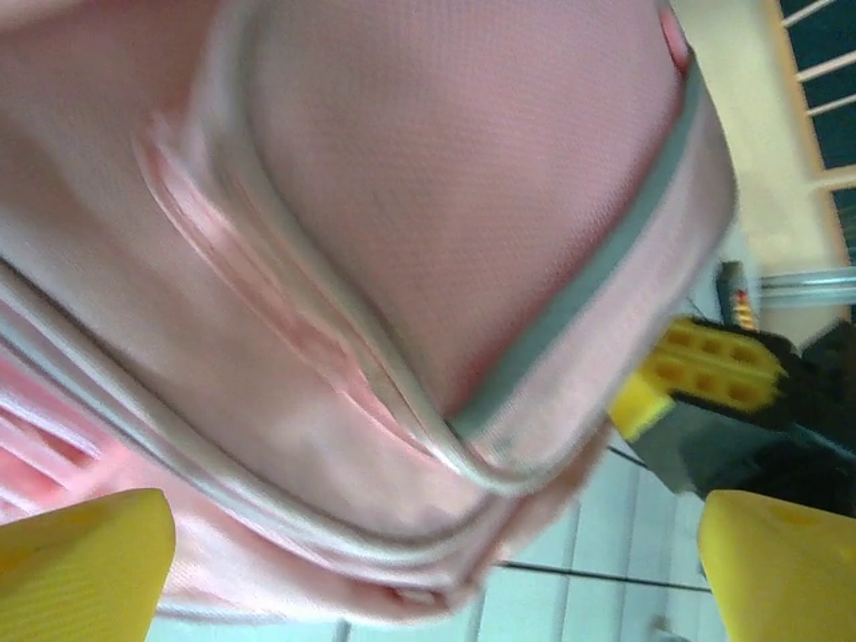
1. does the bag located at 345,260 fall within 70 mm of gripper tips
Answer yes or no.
yes
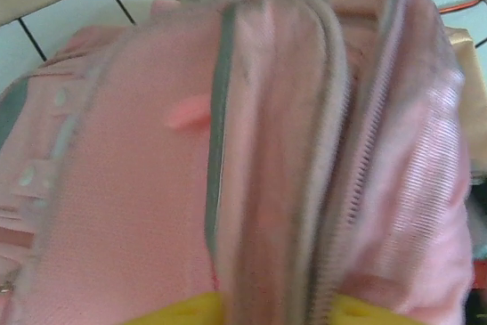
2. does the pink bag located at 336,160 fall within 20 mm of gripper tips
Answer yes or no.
no
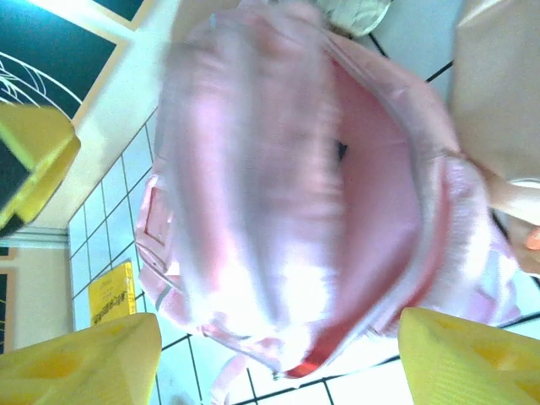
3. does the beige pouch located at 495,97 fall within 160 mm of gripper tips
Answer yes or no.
no
